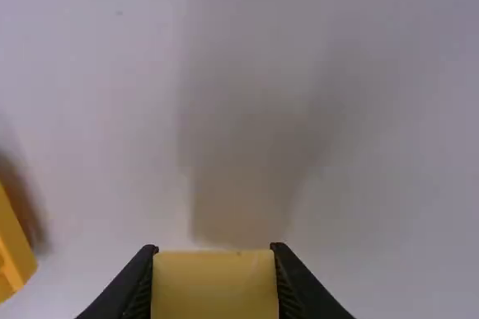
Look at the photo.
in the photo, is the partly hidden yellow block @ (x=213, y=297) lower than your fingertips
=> Yes.
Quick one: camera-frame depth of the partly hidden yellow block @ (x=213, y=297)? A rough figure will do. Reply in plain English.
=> That's 3 inches.
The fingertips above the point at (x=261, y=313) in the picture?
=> Yes.
